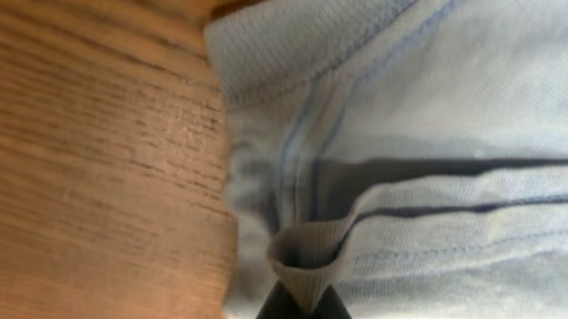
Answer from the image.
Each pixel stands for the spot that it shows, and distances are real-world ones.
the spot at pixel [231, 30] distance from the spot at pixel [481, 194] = 7.8 cm
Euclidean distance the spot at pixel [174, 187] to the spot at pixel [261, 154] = 2.6 cm
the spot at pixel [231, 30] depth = 8.9 cm
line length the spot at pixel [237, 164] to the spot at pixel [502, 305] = 9.9 cm
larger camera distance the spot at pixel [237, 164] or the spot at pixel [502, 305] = the spot at pixel [502, 305]
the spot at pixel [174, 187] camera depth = 11.5 cm
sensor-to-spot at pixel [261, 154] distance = 10.7 cm
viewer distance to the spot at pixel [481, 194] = 11.3 cm
